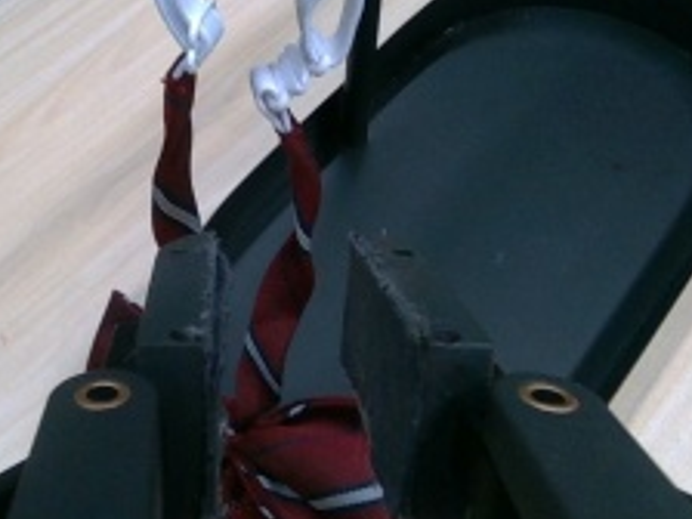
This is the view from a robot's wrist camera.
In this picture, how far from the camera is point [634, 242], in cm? 30.0 cm
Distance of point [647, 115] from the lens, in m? 0.337 m
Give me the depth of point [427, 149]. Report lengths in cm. 32.2 cm
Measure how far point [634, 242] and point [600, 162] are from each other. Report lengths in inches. 1.7 in
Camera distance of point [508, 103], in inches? 13.3 in
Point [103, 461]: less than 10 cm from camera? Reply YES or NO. YES
